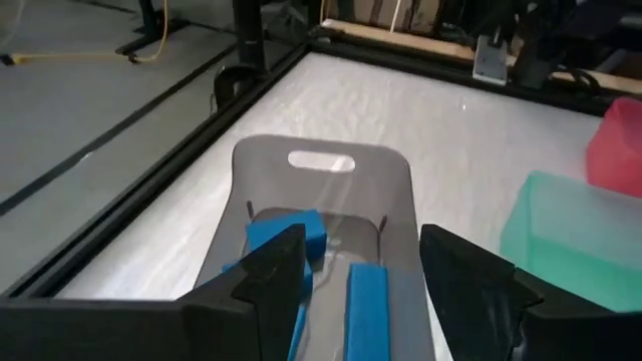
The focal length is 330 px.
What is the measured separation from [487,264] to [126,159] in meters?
2.077

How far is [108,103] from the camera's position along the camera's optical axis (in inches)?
86.31

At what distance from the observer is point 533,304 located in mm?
57

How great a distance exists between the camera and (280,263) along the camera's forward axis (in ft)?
0.254

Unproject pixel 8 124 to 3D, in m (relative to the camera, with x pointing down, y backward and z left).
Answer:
(-0.368, -1.985, 1.944)

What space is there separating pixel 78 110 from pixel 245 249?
97.43 inches

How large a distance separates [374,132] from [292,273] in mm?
356

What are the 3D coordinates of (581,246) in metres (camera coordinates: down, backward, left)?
(0.058, -0.302, -0.242)

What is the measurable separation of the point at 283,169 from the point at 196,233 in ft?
0.328

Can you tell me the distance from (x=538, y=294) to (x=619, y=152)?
14.63 inches

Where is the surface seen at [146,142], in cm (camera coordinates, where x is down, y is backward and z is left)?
(-24.6, -190.9, 104.5)

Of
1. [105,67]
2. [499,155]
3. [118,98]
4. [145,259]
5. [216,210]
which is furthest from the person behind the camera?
[105,67]

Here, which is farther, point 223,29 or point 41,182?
point 223,29

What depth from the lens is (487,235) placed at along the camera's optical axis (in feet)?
1.023

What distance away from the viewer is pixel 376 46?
1.966ft

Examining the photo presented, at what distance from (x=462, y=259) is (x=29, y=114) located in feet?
9.222

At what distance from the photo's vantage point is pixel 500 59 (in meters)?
0.547

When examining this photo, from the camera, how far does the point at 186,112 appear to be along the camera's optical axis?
2141 millimetres

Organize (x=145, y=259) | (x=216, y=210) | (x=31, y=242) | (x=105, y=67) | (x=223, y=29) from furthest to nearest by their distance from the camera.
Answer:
(x=223, y=29), (x=105, y=67), (x=31, y=242), (x=216, y=210), (x=145, y=259)

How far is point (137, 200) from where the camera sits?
0.303 metres

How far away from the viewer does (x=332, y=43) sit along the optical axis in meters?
0.602

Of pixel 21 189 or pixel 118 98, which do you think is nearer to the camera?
pixel 21 189

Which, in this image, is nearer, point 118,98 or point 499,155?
point 499,155
